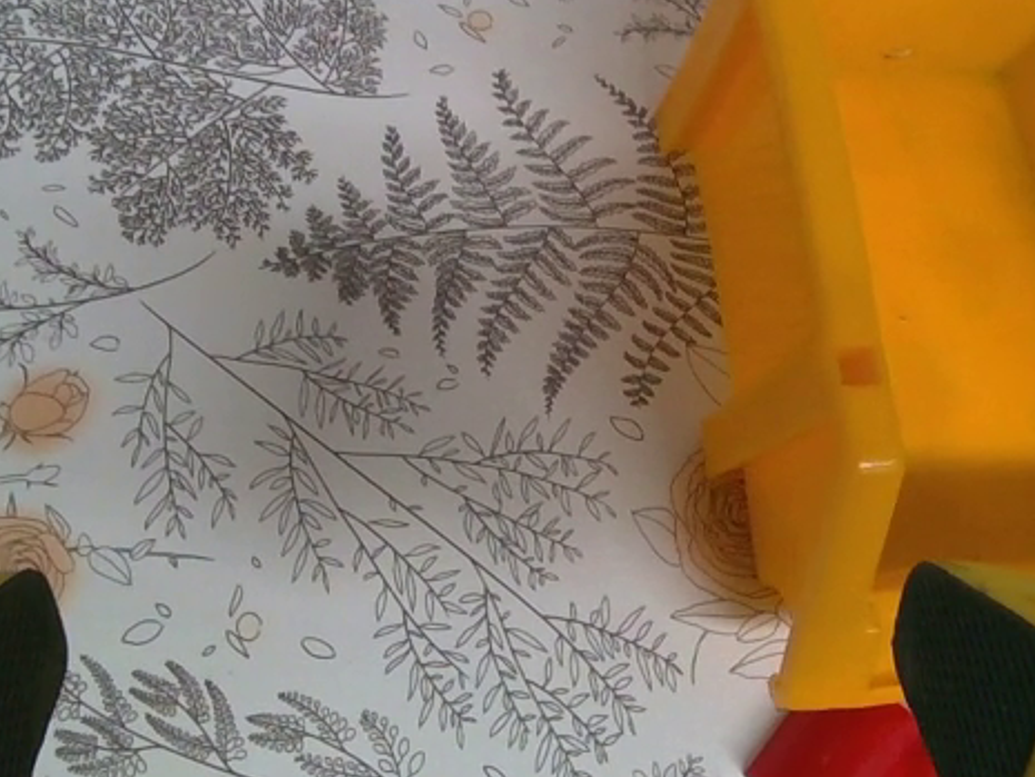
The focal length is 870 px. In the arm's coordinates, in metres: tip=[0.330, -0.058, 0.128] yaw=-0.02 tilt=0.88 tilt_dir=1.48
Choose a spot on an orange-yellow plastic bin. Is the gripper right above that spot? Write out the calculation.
Orange-yellow plastic bin: pixel (915, 105)
Going straight down, the gripper lands at: (438, 646)
Offset right in the image ≈ 0.143 m
Offset up in the image ≈ 0.147 m
Image right, in the arm's axes = (cos(yaw), sin(yaw)) = (cos(-0.02), sin(-0.02)) = (1.000, -0.020)
Image up, in the arm's axes = (-sin(yaw), cos(yaw)) = (0.020, 1.000)
Move = offset right × image right + offset up × image up = 0.143 × (1.000, -0.020) + 0.147 × (0.020, 1.000) = (0.146, 0.144) m
Goal = tip + move = (0.330, -0.058) + (0.146, 0.144) = (0.476, 0.086) m
Length of the move = √(0.146² + 0.144²) = 0.205 m
Lined up (within 0.02 m)? 0.205 ≥ 0.02, so no
